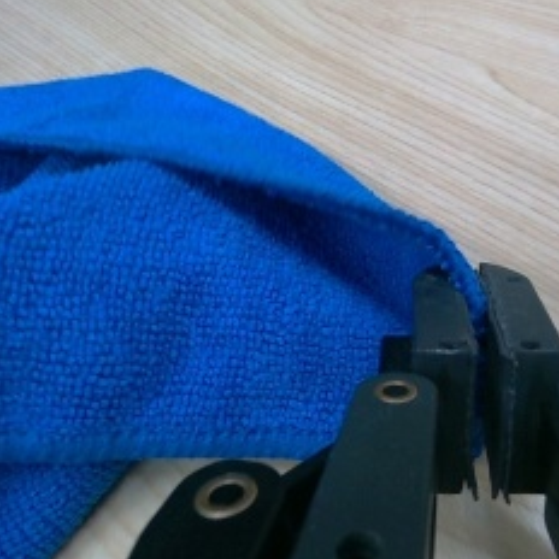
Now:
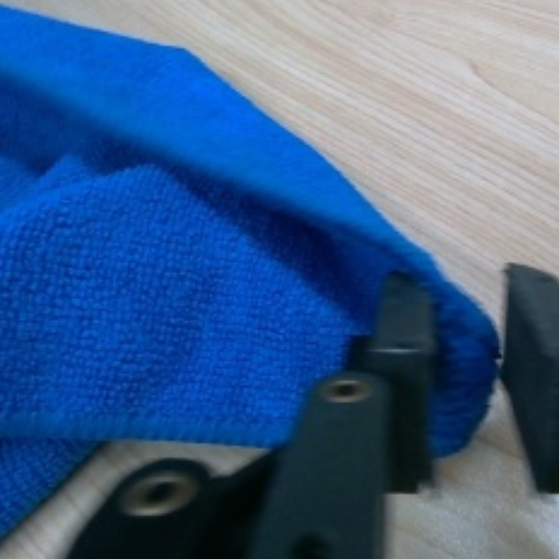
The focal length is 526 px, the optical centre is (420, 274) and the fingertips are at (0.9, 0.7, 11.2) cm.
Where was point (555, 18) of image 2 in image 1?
out of view
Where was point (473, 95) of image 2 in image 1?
[493, 103]
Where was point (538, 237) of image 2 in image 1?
out of view
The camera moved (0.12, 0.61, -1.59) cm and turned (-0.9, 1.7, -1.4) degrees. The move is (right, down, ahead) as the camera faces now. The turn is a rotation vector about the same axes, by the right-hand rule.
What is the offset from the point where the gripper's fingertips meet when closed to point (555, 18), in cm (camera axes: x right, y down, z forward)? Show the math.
Same point in image 1: out of view, so can't triangulate
Estimated depth ≈ 20.0 cm
Right of the camera = (x - centre x) * depth / focal length = (555 - 420) * 20.0 / 526 = 5.1 cm
Down from the camera = (y - centre y) * depth / focal length = (18 - 274) * 20.0 / 526 = -9.7 cm
From the fingertips = (right, down, depth) - fingertips = (5.1, -9.7, 20.0) - (0.9, 0.7, 11.2) = (4.2, -10.4, 8.8) cm
If I closed now, would that point be between the fingertips? no
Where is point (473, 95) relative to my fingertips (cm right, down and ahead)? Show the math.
Same point in image 1: (493, 103)
Lens distortion: small
Corrected for the turn = (493, 103) rotated by (0.9, -1.7, 1.4) degrees = (482, 96)
Parallax in x = 482 - 473 = 9 px, too small to triangulate
Estimated depth ≈ 18.0 cm
Right of the camera = (x - centre x) * depth / focal length = (473 - 420) * 18.0 / 526 = 1.8 cm
Down from the camera = (y - centre y) * depth / focal length = (95 - 274) * 18.0 / 526 = -6.1 cm
From the fingertips = (right, down, depth) - fingertips = (1.8, -6.1, 18.0) - (0.9, 0.7, 11.2) = (0.9, -6.8, 6.8) cm
If I closed now, would that point be between the fingertips? no
